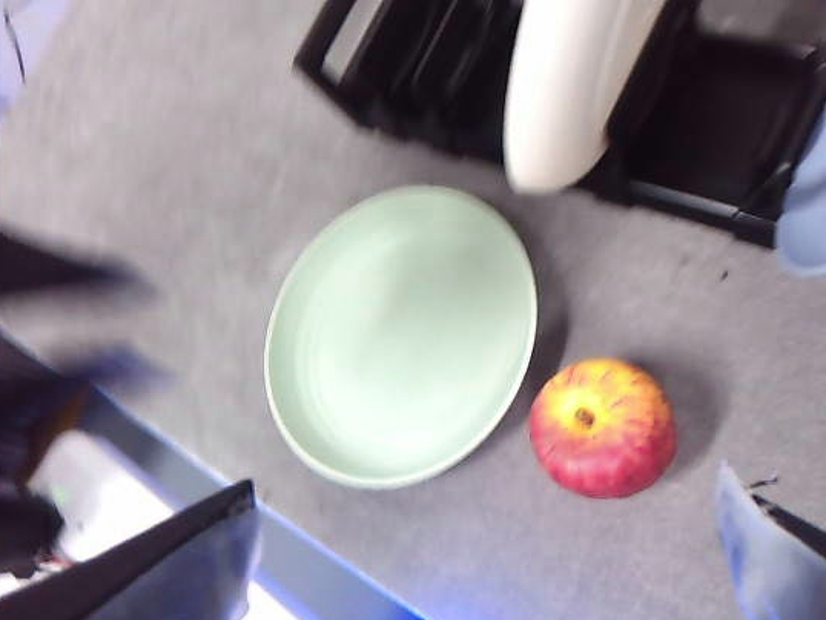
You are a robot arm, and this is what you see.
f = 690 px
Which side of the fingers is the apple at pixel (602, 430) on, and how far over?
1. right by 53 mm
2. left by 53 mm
1
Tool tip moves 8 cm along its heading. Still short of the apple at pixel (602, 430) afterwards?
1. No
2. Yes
2
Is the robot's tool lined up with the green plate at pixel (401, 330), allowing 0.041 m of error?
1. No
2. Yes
1
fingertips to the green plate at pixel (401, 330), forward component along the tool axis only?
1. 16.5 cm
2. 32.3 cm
2
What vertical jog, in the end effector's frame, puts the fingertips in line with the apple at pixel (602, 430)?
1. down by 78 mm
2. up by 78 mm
1
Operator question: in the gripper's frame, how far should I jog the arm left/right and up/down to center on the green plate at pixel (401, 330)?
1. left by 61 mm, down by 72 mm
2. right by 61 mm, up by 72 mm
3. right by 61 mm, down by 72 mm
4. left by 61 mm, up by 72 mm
1
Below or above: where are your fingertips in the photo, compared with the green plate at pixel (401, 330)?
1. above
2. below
2
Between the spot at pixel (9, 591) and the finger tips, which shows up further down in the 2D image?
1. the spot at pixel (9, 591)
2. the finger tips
1
